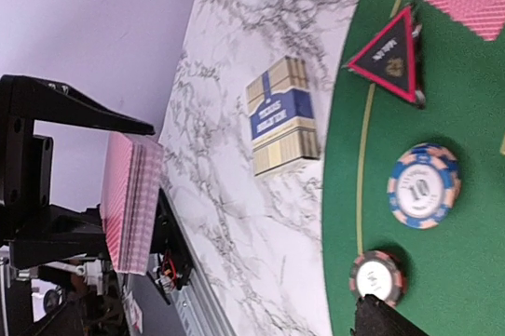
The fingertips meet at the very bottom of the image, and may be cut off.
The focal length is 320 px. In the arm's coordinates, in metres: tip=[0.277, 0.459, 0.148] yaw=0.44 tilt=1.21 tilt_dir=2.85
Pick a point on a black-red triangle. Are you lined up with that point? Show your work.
Black-red triangle: pixel (385, 61)
Spot straight below the gripper: (420, 269)
Error right in the picture: about 0.001 m
Error up in the picture: about 0.126 m
Picture right, in the arm's axes = (cos(yaw), sin(yaw)) = (cos(0.44), sin(0.44)) = (0.905, 0.426)
Picture up, in the arm's axes = (-sin(yaw), cos(yaw)) = (-0.426, 0.905)
Move = error right * picture right + error up * picture up = 0.001 * (0.905, 0.426) + 0.126 * (-0.426, 0.905) = (-0.053, 0.114) m
New position = tip + move = (0.277, 0.459) + (-0.053, 0.114) = (0.224, 0.573) m
Length of the move = sqrt((-0.053)^2 + 0.114^2) = 0.126 m
Lined up (within 0.02 m)? 0.126 >= 0.02, so no
